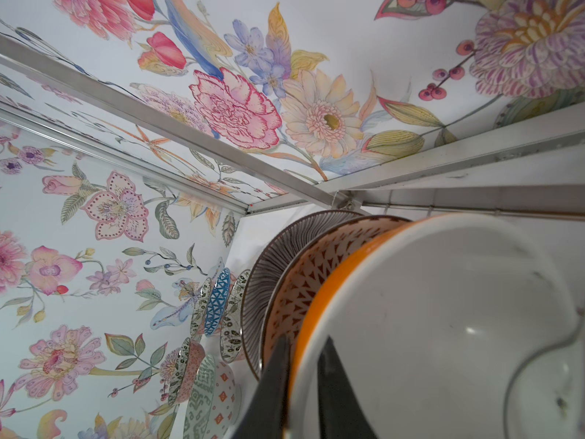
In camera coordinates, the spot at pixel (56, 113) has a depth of 53.3 cm.
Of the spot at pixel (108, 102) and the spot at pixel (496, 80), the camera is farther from the spot at pixel (496, 80).
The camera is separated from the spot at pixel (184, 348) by 59.6 cm.
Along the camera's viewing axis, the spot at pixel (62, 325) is 61.0 cm out.
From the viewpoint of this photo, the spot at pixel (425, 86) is 19.7 cm away.
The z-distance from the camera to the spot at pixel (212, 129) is 39.8 cm.
